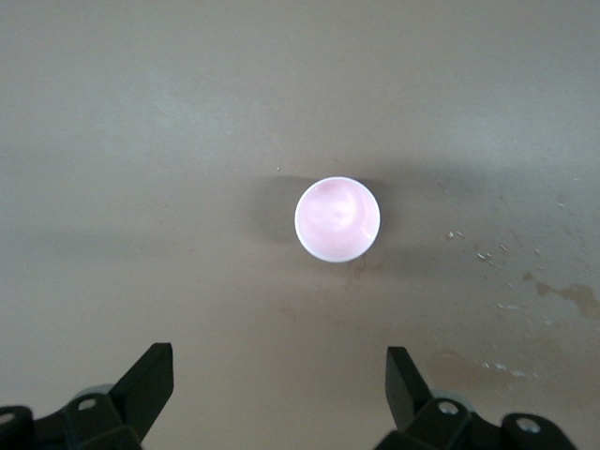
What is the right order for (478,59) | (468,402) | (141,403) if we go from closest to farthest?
(141,403) → (478,59) → (468,402)

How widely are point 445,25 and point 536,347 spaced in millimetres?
387

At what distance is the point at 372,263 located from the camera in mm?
420

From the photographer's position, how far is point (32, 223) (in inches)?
16.15

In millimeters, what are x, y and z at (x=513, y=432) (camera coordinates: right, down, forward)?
(55, 53, 93)

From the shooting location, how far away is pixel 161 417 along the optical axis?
1.521 feet

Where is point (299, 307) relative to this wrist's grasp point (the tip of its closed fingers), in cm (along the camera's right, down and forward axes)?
(0.6, 3.0, 26.7)

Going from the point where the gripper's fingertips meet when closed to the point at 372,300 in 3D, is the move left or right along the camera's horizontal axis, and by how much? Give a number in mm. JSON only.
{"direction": "right", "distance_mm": 93}

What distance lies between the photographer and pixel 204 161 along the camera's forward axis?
0.396 metres

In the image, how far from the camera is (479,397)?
1.498ft

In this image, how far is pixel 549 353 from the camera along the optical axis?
0.443 metres

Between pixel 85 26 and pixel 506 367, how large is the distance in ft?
2.006

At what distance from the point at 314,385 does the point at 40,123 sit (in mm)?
434

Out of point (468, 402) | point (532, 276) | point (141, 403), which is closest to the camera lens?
point (141, 403)

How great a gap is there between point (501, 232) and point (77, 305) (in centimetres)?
50.4

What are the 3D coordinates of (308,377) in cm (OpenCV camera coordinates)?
(0.7, 18.5, 45.1)

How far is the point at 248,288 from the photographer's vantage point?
0.427 m

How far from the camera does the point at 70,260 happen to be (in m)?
0.419

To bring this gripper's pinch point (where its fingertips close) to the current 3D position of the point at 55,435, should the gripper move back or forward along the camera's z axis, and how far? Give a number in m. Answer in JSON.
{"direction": "back", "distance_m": 0.066}

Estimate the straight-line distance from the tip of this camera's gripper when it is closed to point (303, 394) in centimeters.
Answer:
32.6

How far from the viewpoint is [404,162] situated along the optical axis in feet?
1.297

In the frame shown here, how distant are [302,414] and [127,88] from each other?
0.435 metres

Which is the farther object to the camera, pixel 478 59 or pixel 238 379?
pixel 238 379

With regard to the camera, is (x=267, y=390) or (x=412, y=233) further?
(x=267, y=390)

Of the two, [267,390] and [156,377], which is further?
[267,390]

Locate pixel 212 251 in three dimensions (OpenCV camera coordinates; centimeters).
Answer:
(-10.4, 2.6, 41.7)

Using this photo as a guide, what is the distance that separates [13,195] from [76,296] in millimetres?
133
